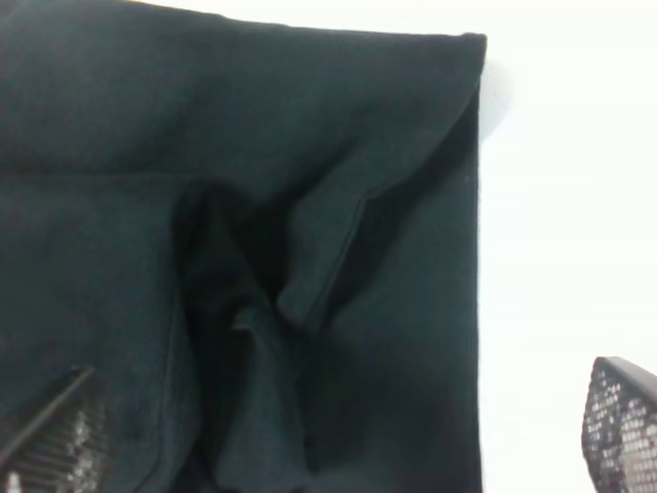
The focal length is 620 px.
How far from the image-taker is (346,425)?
0.203 metres

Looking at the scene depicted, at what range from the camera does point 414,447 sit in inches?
8.04

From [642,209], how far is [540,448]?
0.085 m

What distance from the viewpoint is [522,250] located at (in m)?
0.204

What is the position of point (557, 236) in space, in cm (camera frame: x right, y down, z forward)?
(7.3, -0.3, 20.3)

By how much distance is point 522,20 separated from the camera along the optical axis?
7.61 inches

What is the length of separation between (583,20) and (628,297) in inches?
3.50

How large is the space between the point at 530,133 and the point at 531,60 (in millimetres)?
22

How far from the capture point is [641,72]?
197 millimetres

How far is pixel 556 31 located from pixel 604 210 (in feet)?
0.190

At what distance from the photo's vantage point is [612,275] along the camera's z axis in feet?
0.673

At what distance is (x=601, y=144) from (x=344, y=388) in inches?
4.45

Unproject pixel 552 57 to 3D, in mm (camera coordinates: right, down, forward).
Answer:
(68, -59, 195)

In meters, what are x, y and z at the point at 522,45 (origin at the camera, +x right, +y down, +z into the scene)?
(0.059, -0.062, 0.194)

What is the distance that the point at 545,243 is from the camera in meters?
0.204

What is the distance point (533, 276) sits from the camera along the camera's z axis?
0.672 ft

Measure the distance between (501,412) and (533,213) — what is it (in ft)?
0.219

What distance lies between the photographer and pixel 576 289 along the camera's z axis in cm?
20.6
